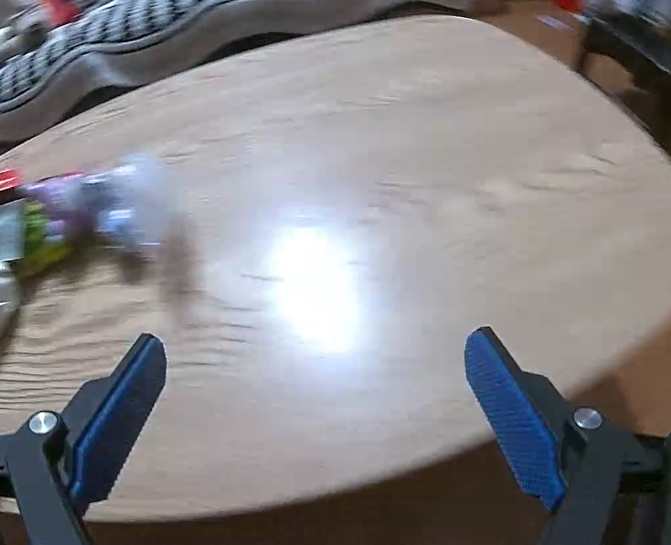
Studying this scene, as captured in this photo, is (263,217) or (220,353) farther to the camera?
(263,217)

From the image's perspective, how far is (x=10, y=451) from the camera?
0.180 ft

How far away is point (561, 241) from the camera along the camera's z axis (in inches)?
9.80

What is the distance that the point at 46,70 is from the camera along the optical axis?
74.3cm

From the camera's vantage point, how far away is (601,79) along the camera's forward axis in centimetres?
109.3

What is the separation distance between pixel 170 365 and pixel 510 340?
0.206 meters

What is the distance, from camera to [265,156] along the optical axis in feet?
1.139

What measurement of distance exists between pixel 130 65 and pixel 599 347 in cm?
102.9

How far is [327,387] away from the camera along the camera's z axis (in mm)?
220

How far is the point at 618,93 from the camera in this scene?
1.039m

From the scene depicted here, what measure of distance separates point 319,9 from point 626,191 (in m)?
0.829

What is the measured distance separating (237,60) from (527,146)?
39.6cm

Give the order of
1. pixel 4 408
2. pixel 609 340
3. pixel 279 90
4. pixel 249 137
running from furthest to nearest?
pixel 279 90 > pixel 249 137 > pixel 4 408 > pixel 609 340

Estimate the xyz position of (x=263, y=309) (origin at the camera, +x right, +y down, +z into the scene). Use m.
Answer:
(-0.045, 0.024, 0.256)

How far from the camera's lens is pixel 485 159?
0.305 meters

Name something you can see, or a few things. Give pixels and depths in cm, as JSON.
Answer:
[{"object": "table", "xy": [382, 125], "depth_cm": 34.9}]

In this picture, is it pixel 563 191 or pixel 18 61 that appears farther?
pixel 18 61

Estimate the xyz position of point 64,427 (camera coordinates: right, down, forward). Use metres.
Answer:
(-0.055, 0.034, 0.066)
